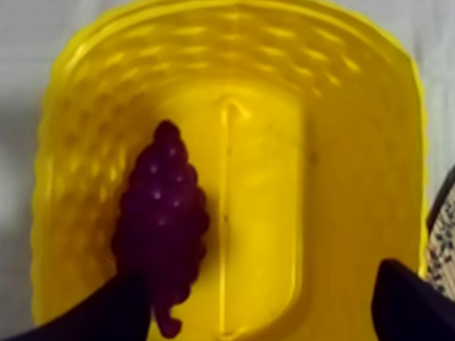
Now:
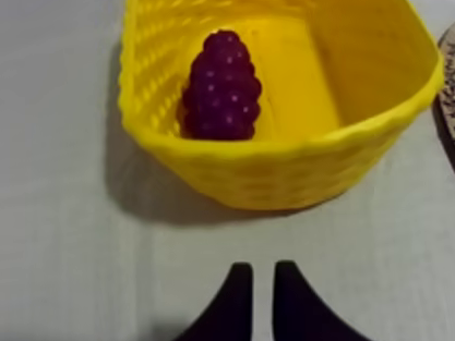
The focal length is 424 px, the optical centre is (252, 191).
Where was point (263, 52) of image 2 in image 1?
[235, 144]
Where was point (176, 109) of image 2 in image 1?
[112, 239]
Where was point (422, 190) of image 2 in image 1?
out of view
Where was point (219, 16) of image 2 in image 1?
[190, 77]
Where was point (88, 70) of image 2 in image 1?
[22, 114]
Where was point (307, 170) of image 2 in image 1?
out of view
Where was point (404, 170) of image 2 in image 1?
hidden
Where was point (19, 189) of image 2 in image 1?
out of view
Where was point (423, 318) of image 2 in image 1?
out of view
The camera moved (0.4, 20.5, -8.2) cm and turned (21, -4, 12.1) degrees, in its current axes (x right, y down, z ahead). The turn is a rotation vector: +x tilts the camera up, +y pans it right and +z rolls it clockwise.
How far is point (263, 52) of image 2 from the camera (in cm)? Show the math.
Same point in image 1: (235, 144)
Lens distortion: too large to triangulate
Depth ≈ 37.7 cm
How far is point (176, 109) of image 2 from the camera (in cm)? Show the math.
Same point in image 1: (112, 239)
Lens distortion: too large to triangulate
Depth ≈ 32.1 cm
